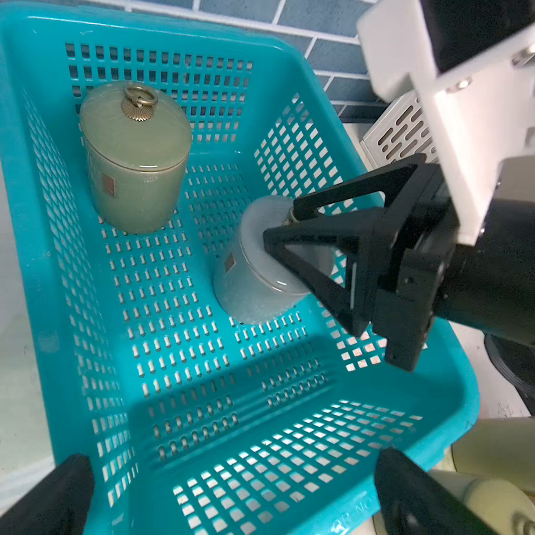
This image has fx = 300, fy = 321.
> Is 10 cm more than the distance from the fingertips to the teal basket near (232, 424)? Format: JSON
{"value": false}
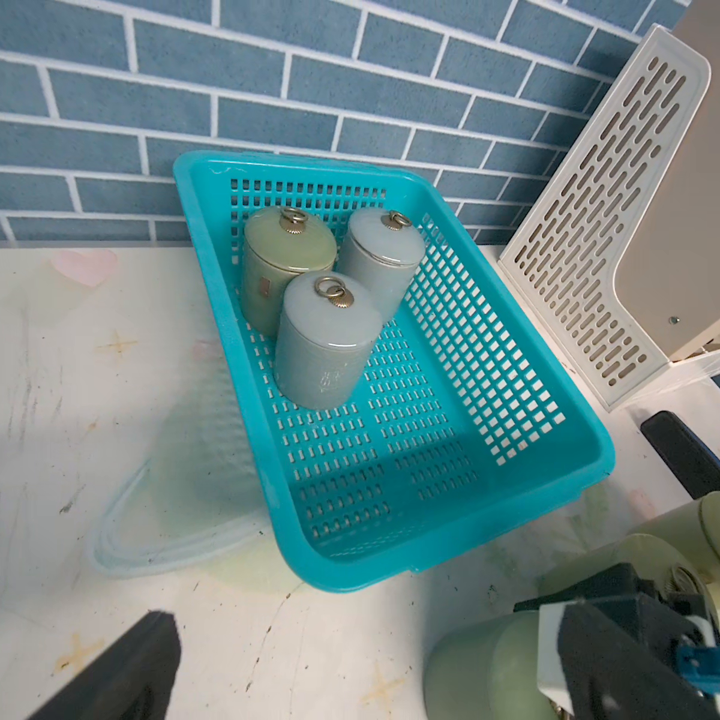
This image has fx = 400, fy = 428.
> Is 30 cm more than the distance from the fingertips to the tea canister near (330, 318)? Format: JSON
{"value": true}
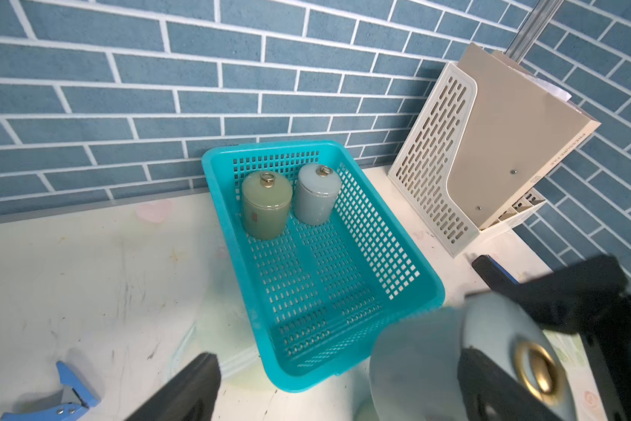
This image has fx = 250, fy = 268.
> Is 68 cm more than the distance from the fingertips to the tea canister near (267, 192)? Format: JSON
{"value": true}
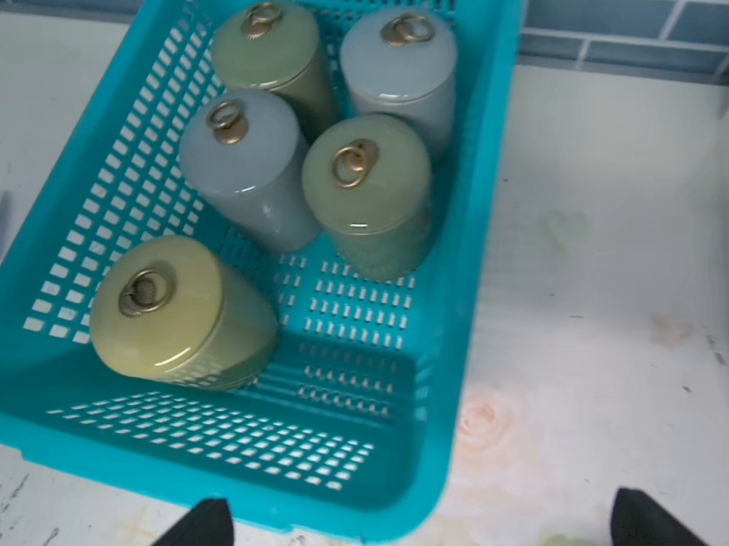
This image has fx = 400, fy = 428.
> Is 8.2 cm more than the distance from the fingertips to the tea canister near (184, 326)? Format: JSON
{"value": false}
